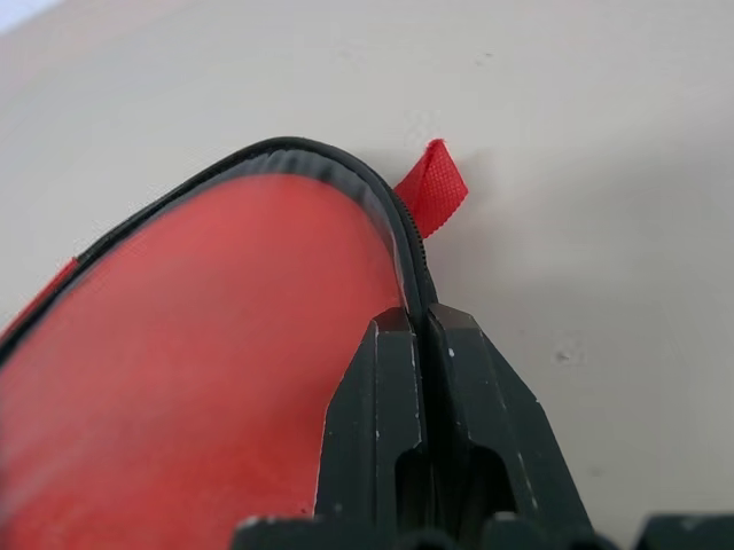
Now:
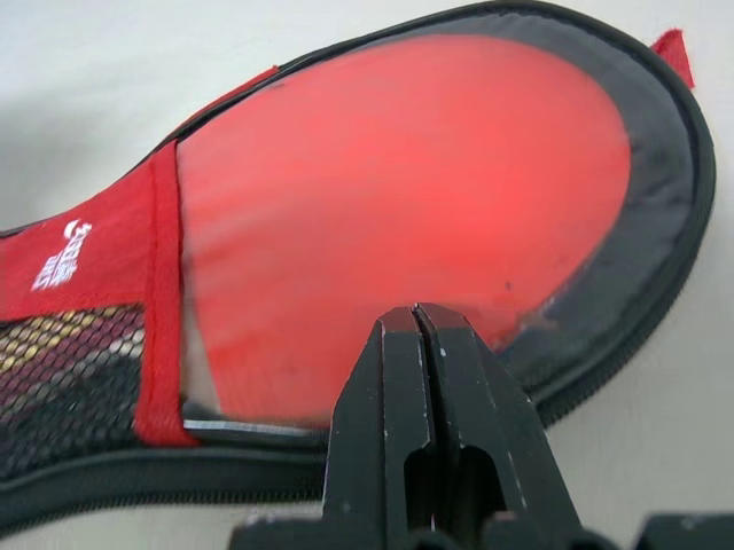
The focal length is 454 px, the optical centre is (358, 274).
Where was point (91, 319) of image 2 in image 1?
out of view
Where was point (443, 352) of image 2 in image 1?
on the gripper
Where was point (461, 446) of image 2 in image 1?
on the gripper
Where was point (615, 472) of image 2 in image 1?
out of view
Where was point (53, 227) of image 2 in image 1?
out of view
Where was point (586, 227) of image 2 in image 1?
hidden
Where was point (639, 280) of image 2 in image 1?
hidden
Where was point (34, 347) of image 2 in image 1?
out of view
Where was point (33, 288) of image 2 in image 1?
out of view
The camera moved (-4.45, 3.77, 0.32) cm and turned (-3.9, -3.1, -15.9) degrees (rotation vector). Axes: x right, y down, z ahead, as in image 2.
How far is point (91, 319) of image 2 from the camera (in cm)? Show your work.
In image 1: out of view, so can't triangulate
Depth by eye ≈ 13.7 cm
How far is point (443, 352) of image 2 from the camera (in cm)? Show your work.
In image 1: it moves with the camera, so can't triangulate
Depth by eye ≈ 7.3 cm
